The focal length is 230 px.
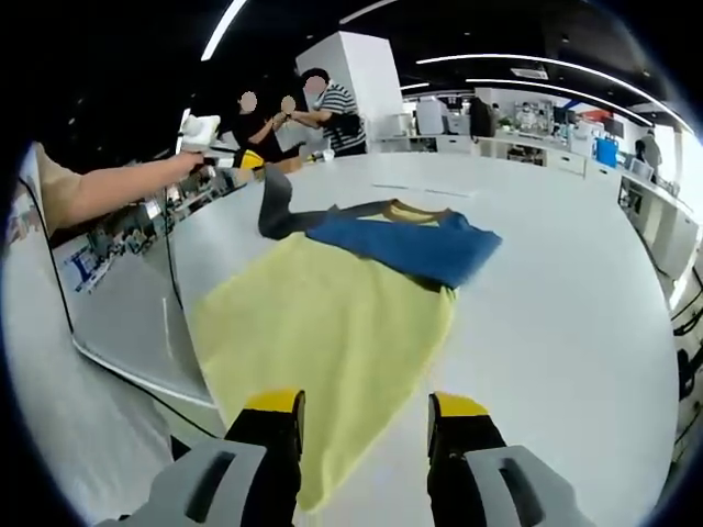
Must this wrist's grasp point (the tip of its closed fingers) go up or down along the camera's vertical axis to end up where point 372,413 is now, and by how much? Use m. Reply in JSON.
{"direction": "down", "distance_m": 0.038}

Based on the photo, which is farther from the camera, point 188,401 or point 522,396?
point 188,401

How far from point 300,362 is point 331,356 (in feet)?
0.097

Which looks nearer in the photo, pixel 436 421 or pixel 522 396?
pixel 436 421

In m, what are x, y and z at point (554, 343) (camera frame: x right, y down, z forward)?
(0.174, 0.054, 0.150)

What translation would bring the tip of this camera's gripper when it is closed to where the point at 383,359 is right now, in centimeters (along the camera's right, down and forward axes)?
(0.8, 0.8, 5.7)

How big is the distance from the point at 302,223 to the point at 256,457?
18.80 inches

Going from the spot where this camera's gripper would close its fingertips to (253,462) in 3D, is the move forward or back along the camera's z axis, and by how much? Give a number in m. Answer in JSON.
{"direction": "back", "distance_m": 0.081}

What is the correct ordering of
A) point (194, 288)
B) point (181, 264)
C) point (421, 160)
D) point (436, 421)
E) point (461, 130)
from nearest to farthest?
1. point (436, 421)
2. point (194, 288)
3. point (181, 264)
4. point (421, 160)
5. point (461, 130)

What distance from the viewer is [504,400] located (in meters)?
0.130

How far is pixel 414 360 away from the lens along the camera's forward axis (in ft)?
0.581

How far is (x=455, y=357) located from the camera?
17.2 cm

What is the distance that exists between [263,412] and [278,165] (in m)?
1.579

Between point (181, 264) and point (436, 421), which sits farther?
point (181, 264)

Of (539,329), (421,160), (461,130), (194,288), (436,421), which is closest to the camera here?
(436,421)

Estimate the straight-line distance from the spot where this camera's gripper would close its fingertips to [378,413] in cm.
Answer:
4.3

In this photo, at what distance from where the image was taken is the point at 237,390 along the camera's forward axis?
0.182 meters

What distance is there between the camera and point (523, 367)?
0.145 m

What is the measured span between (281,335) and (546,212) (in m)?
0.507

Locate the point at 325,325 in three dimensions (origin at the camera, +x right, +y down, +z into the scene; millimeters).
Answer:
(-35, 43, 231)

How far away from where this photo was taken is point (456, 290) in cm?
22.8

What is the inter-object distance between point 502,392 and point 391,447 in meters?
0.090

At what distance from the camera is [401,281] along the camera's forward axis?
259 millimetres

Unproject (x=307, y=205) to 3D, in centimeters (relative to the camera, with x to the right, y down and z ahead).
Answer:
(-14.2, -20.8, 58.9)

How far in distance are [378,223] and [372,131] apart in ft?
9.212

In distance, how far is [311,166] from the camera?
135.1 centimetres

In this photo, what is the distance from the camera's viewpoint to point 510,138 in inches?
66.38
